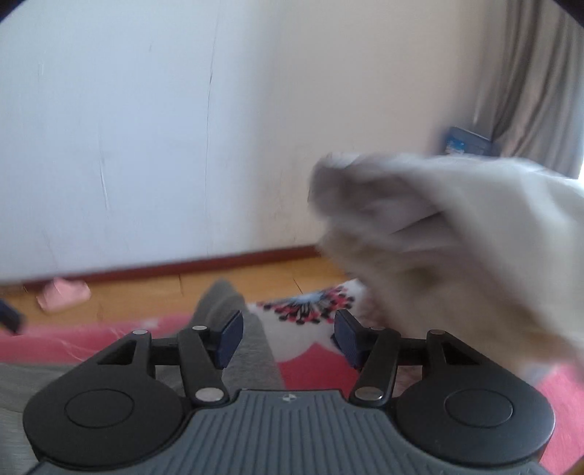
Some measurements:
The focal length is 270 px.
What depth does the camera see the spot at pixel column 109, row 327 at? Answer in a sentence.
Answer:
I'd estimate 10.3 inches.
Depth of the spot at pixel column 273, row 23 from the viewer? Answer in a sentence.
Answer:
It's 26.2 inches away.
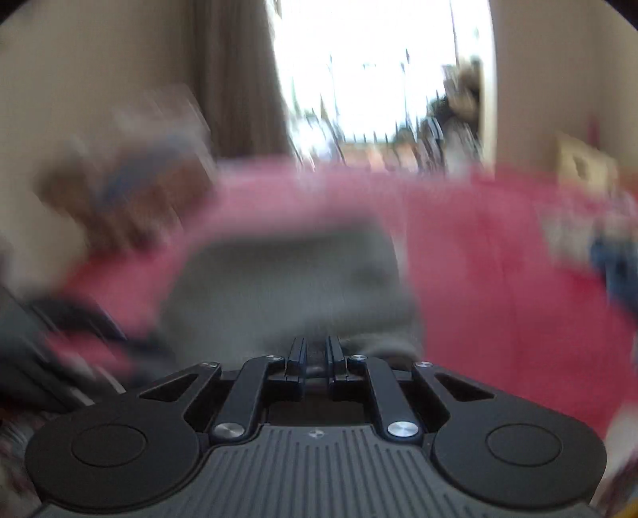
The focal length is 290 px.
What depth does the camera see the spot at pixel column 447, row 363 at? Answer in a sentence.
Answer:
I'd estimate 8.7 inches.
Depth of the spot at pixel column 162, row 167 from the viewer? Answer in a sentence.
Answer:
It's 20.0 inches away.
